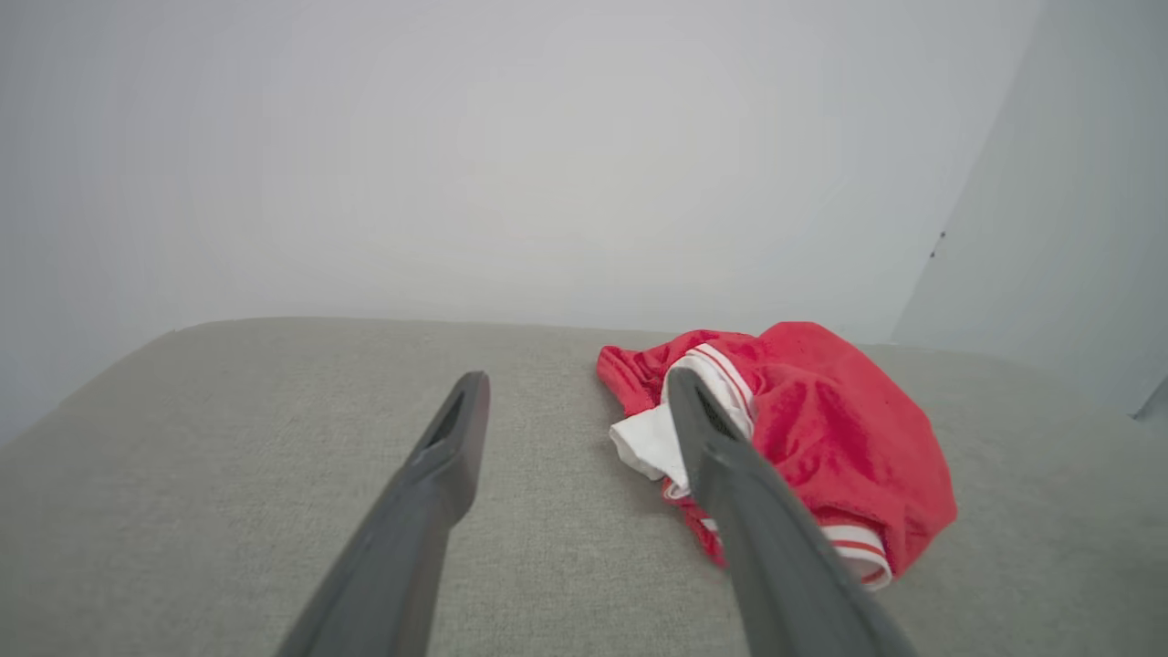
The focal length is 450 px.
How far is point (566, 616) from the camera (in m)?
0.214
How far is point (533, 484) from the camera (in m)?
0.278
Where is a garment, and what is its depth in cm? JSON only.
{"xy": [837, 427], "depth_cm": 23.7}
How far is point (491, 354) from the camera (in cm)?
42.2
